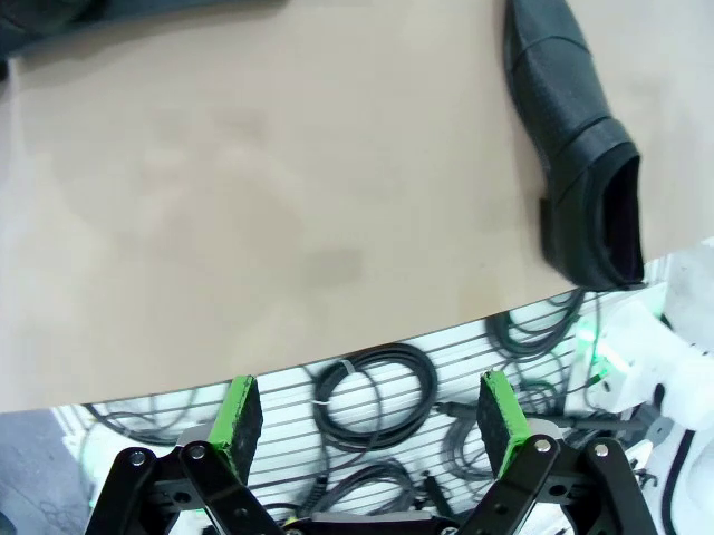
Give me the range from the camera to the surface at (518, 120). Depth: 30.5 cm.
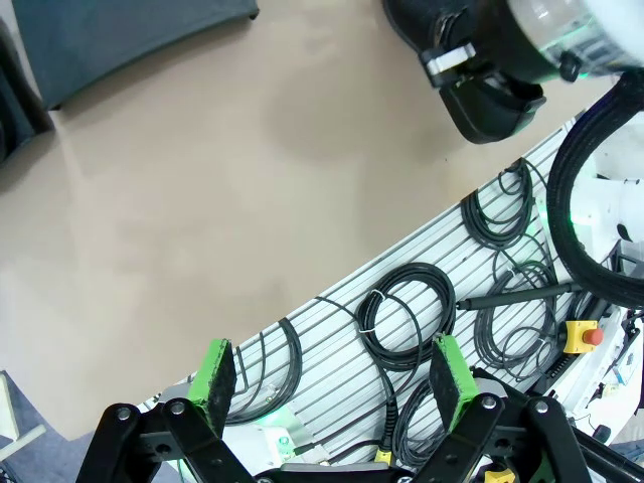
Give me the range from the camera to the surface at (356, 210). Depth: 38.9 cm.
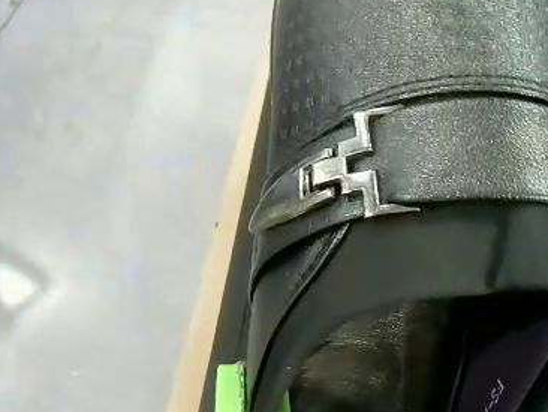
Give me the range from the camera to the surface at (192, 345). Depth: 26.2 cm.
